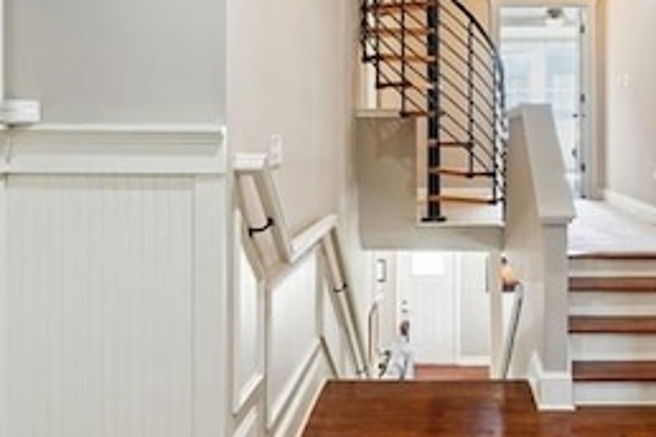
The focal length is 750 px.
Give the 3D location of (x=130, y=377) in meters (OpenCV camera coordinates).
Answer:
(-0.57, 0.48, 2.57)

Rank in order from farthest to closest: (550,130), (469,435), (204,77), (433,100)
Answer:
1. (433,100)
2. (550,130)
3. (469,435)
4. (204,77)

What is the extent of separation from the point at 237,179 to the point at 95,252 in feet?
1.54

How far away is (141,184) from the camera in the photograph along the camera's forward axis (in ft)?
8.25

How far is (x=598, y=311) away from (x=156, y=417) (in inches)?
89.4

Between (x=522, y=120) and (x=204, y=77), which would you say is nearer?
(x=204, y=77)

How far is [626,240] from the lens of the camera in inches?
179

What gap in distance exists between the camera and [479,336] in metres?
9.78

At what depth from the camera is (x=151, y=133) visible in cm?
246

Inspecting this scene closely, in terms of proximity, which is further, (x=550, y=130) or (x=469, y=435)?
(x=550, y=130)

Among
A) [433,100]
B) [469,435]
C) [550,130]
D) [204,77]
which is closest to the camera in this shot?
[204,77]

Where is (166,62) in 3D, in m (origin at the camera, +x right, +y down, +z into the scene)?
(-0.47, -0.49, 2.46)

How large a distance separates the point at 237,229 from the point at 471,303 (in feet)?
24.7

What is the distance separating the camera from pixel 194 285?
2.49 meters

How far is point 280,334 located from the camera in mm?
3429

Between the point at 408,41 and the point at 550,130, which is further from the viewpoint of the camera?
the point at 408,41

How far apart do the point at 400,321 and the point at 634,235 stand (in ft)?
16.3

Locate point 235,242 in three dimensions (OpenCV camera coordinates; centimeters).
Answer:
(-27, 7, 261)

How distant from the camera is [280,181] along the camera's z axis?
11.0ft

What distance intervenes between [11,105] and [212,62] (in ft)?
1.88

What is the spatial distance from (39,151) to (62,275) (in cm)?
39

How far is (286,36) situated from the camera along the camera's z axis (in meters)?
3.41

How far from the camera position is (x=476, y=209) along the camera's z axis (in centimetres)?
619
